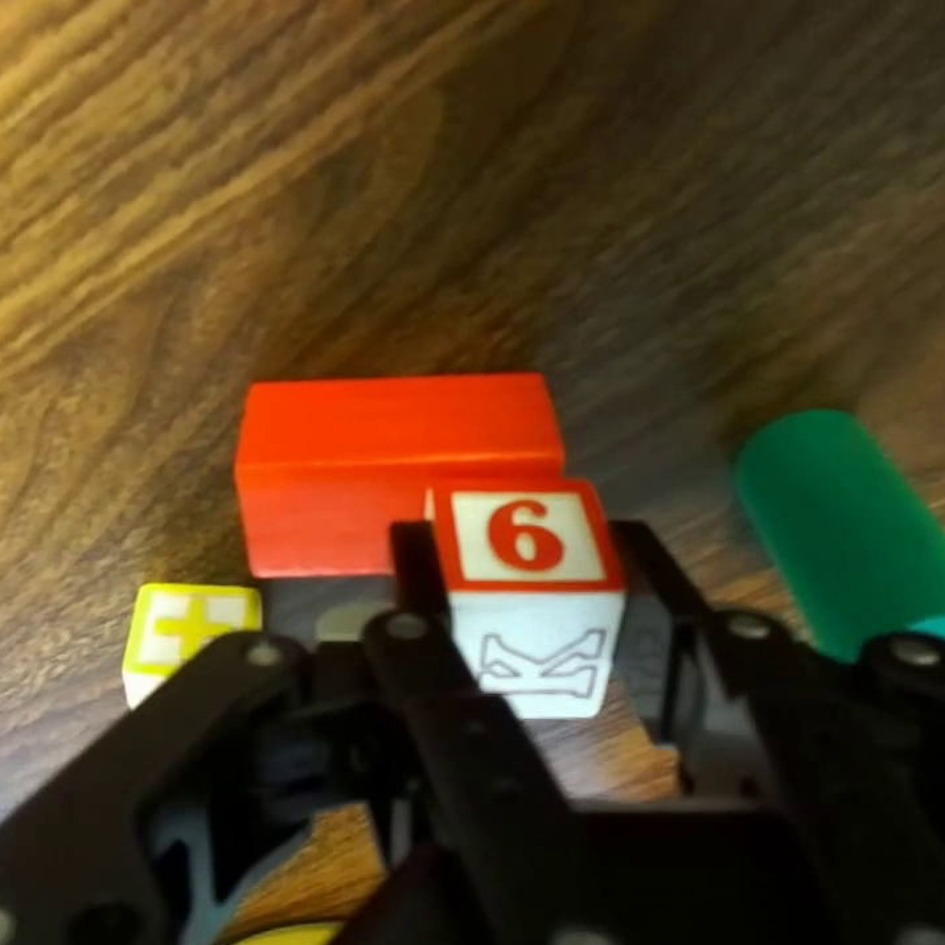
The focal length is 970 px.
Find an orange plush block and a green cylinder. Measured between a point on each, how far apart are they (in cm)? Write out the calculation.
Orange plush block: pixel (348, 440), depth ≈ 17.6 cm
Green cylinder: pixel (882, 579), depth ≈ 16.3 cm
Gap in the image plane ≈ 9.3 cm
Depth gap = 17.6 − 16.3 = 1.3 cm
Total distance = √(gap in the image plane² + depth gap²) = √(9.3² + 1.3²) = 9.4 cm
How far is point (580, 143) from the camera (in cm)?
16.7
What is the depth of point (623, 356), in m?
0.19
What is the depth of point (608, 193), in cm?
17.2
